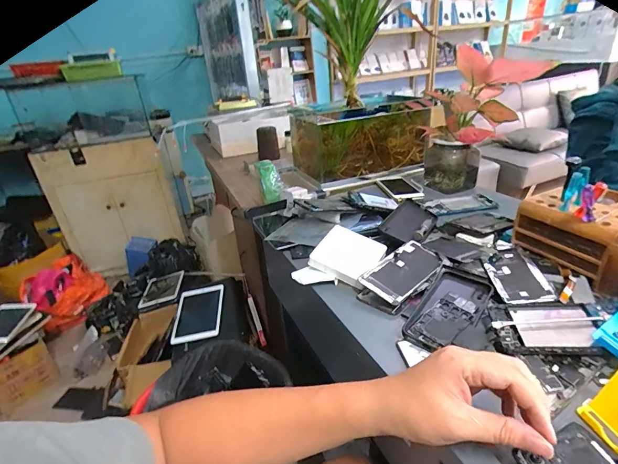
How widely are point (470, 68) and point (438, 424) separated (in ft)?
2.479

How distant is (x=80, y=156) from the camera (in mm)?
1866

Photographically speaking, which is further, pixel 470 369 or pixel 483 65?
pixel 483 65

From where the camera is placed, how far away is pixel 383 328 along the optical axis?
0.477m

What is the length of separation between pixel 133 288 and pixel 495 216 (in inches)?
62.24

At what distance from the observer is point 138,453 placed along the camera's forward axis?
1.044 feet

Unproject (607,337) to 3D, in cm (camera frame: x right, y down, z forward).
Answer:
(33.1, 11.7, 38.9)

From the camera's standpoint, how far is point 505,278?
0.509 meters

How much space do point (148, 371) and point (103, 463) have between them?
39.65 inches

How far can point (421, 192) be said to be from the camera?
2.789 feet

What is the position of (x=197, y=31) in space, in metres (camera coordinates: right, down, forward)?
(-0.747, -1.344, 2.347)

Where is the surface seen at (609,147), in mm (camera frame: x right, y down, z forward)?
(520, -146, 605)

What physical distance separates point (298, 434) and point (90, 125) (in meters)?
2.350

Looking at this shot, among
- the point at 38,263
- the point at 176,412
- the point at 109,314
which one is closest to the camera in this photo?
the point at 176,412

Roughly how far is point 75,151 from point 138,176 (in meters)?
0.354

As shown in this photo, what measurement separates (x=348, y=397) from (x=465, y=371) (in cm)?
11.3

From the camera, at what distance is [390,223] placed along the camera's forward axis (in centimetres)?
66.8

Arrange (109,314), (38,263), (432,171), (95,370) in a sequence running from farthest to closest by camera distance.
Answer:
(38,263)
(109,314)
(95,370)
(432,171)

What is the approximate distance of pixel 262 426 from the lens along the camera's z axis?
0.353 meters

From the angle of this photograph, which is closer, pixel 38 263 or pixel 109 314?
pixel 109 314

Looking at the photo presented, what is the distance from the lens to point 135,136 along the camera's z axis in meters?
1.906

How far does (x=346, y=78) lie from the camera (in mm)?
933

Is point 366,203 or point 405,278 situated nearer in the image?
point 405,278
